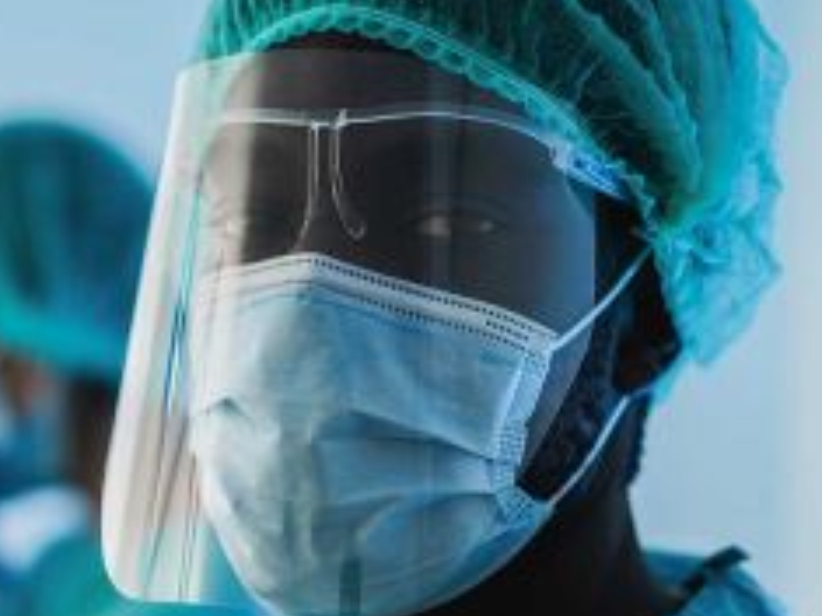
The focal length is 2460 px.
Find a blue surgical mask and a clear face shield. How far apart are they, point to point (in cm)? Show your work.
Blue surgical mask: at (369, 439), depth: about 92.4 cm
Clear face shield: at (334, 316), depth: about 91.9 cm
Difference in the image plane: about 4.7 cm
Depth difference = 92.4 - 91.9 = 0.5 cm
Distance = sqrt(difference in the image plane^2 + depth difference^2) = sqrt(4.7^2 + 0.5^2) = 4.7 cm
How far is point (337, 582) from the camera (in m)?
0.939
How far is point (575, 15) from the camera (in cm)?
93.3
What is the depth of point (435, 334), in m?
0.920
